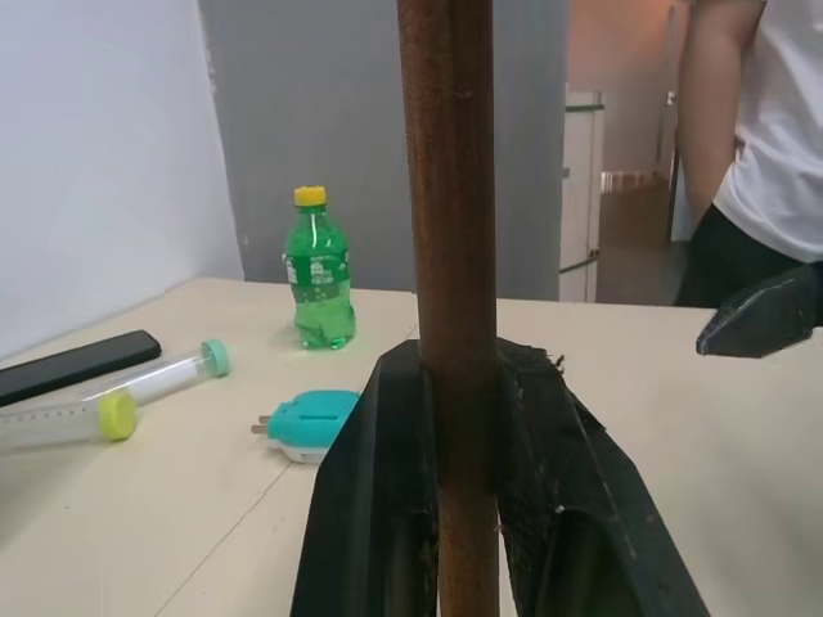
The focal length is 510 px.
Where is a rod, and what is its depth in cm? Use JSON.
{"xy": [444, 32], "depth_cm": 6.7}
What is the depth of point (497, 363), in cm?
8.2
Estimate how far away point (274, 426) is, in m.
0.358
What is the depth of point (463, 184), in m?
0.070
